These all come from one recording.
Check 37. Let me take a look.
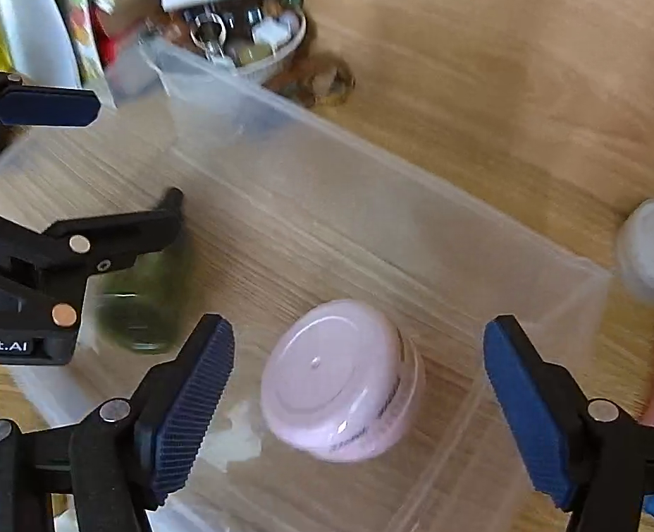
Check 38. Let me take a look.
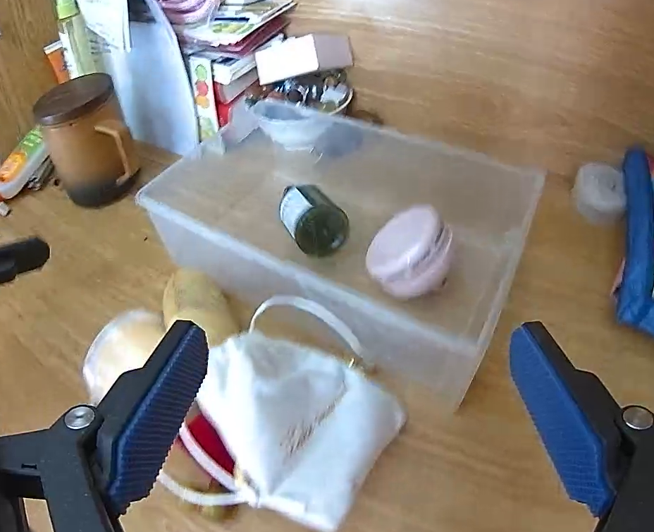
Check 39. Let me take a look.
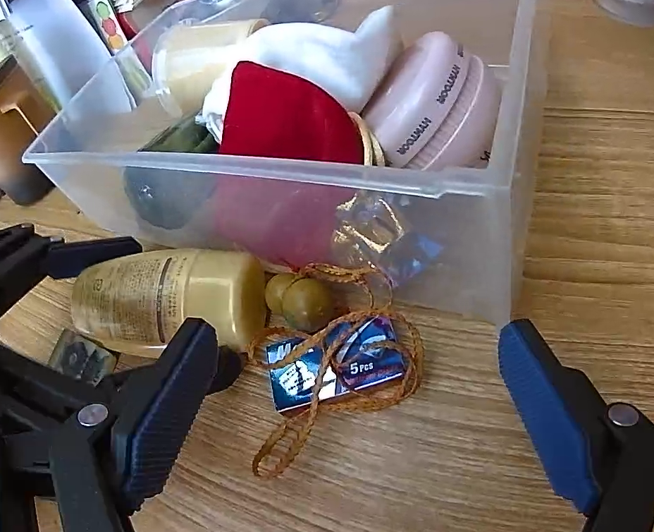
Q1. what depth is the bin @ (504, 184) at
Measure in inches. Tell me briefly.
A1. Estimated at 3.1 inches.

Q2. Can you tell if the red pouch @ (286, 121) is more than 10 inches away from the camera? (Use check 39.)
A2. Nope.

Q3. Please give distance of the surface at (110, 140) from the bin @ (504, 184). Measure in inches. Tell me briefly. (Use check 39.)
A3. Estimated: 10.3 inches.

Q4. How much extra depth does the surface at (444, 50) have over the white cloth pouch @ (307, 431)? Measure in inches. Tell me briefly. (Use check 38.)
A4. 6.7 inches behind.

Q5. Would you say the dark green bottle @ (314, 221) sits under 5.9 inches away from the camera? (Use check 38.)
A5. Nope.

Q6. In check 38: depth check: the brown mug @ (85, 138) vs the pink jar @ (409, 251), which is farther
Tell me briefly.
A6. The brown mug, I'd say.

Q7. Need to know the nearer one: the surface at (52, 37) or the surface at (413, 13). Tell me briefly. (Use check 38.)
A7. That would be the surface at (413, 13).

